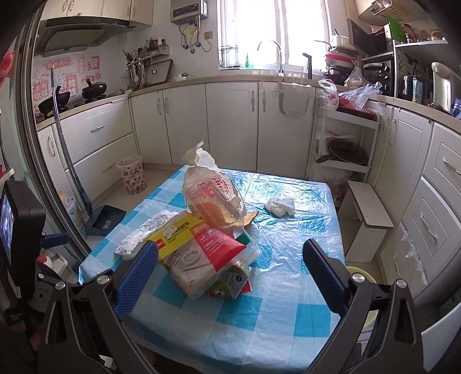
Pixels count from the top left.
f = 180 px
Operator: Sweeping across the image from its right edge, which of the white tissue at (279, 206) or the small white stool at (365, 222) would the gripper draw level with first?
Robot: the small white stool
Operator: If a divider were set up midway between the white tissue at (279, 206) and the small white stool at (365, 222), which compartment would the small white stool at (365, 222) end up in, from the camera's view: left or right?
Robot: right
